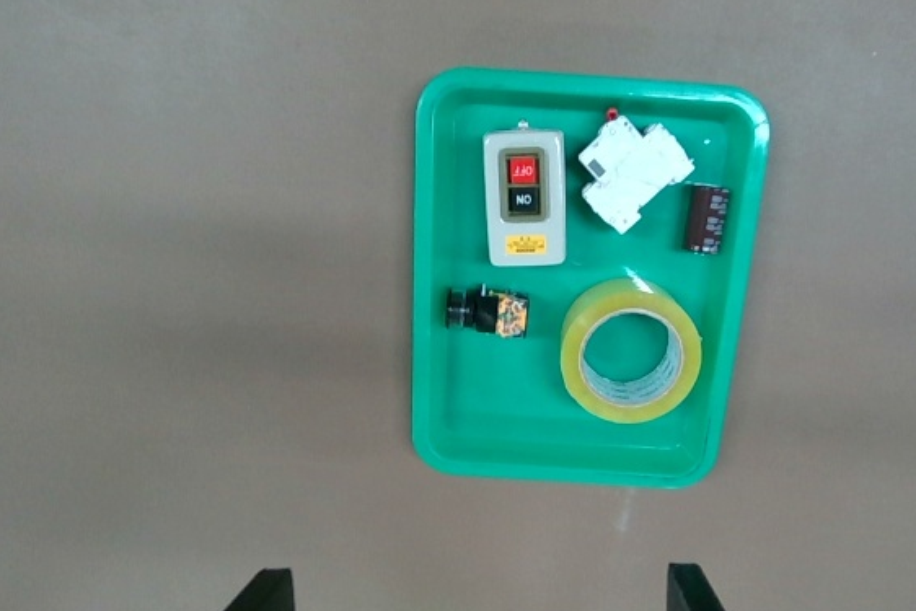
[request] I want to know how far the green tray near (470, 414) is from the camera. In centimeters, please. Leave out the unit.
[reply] 56.5
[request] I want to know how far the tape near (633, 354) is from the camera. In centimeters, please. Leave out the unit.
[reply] 54.5
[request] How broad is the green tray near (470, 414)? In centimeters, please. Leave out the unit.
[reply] 26.3
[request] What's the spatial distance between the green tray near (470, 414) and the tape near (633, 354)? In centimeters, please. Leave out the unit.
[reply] 15.3
